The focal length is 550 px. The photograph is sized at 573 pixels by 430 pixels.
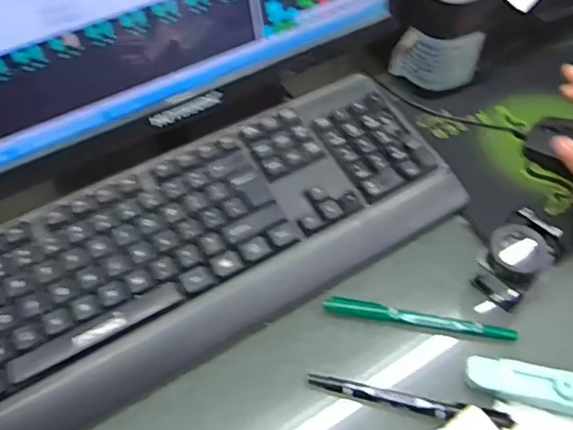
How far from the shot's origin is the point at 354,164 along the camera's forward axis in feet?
1.49

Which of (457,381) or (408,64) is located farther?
(408,64)

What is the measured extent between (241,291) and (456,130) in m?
0.26

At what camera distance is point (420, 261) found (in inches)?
17.38

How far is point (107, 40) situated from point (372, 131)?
0.744ft

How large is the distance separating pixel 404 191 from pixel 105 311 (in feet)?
0.80

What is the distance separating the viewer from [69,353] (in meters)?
0.38

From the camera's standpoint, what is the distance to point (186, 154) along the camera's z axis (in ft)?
1.49

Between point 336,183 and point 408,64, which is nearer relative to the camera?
point 336,183

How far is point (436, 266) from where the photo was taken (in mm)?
439

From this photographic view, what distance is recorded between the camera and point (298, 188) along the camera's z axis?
45.0 cm

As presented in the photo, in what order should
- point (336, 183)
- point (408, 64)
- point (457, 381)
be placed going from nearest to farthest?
point (457, 381) < point (336, 183) < point (408, 64)

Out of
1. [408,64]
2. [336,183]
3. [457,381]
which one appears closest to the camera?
[457,381]

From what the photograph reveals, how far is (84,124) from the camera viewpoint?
40.7 cm

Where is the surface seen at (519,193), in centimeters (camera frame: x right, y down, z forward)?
(20.5, -2.0, 47.1)

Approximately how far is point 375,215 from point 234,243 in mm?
114

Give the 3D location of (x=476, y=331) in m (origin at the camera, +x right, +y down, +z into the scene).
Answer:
(0.137, 0.081, 0.398)

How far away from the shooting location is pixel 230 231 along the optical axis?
0.42 metres

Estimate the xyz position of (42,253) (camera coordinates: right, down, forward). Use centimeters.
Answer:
(-17.5, 2.6, 41.0)

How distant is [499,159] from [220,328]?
0.949 feet

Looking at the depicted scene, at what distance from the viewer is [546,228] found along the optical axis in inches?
15.12

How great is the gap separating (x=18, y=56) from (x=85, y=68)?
0.38 metres
